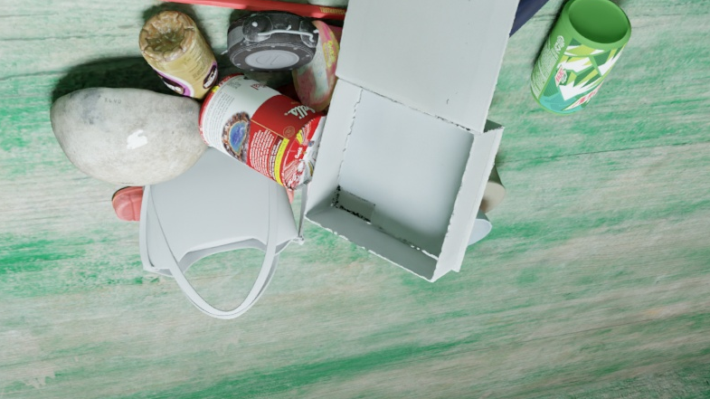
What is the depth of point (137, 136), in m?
0.864
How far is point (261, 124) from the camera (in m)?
0.835
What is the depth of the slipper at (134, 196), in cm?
113.6
